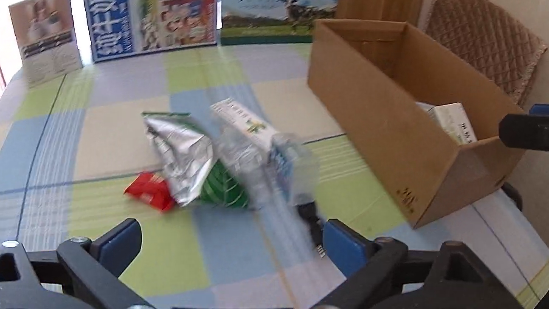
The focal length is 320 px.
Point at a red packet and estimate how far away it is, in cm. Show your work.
Location: (150, 191)
Edges: (146, 205), (160, 176)
Apparent size = sqrt((160 - 146)^2 + (205 - 176)^2) = 32 px
Real size: about 3.7 cm
Distance = focal length * real size / apparent size = 320 * 3.7 / 32 = 37.0 cm
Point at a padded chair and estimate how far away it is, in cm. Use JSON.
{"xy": [485, 36], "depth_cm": 65.3}
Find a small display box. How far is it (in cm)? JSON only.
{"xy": [45, 35], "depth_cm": 51.3}
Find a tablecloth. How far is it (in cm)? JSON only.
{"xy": [112, 131], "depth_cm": 45.9}
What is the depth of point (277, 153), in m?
0.362
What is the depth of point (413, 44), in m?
0.514
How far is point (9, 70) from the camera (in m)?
1.327
